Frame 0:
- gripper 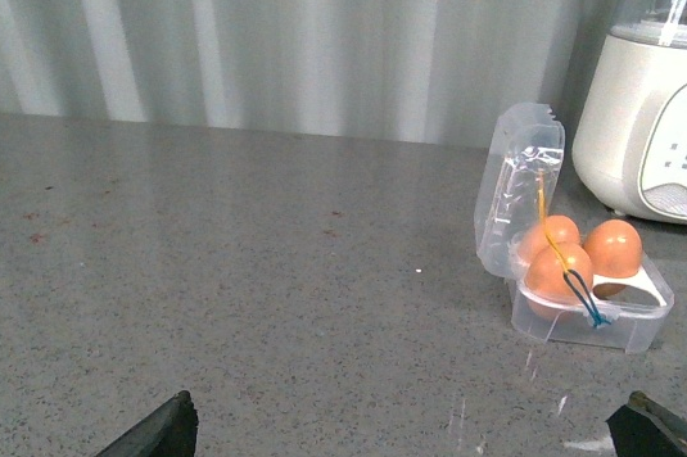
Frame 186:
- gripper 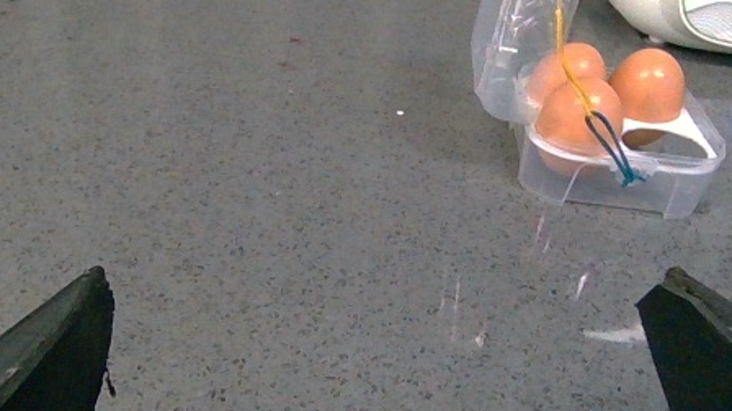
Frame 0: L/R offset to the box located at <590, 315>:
Right: 13.8 cm
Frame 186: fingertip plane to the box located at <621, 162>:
19.7 cm
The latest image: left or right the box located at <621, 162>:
Right
